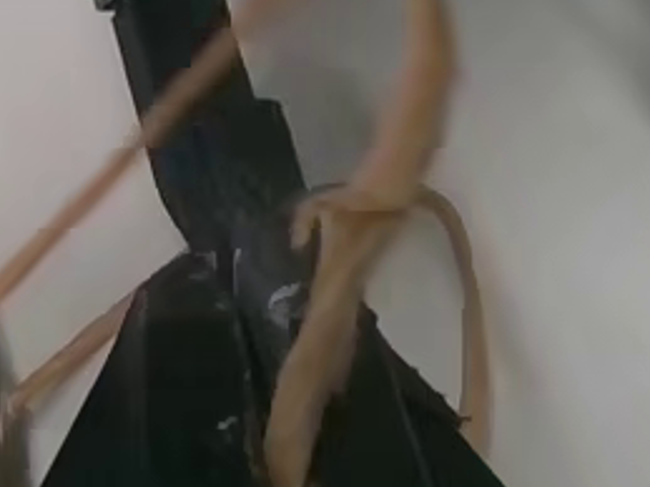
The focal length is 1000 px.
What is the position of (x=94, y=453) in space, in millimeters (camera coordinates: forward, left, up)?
(68, 16, -14)

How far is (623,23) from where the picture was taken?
18.1 centimetres

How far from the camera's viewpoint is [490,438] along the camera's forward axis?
15.9 centimetres

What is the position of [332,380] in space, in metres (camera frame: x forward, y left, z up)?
(0.073, 0.000, -0.010)

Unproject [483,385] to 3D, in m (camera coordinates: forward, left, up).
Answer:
(0.163, -0.024, -0.022)

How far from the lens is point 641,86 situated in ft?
0.574

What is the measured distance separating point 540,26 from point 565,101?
1.7 cm

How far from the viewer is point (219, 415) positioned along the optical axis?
70 millimetres

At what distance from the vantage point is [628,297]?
0.529 feet

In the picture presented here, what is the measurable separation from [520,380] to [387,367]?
0.294 feet

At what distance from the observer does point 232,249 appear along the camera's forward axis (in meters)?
0.085

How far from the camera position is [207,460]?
6.6 cm

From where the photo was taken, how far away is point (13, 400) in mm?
196

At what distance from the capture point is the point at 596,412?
0.511ft
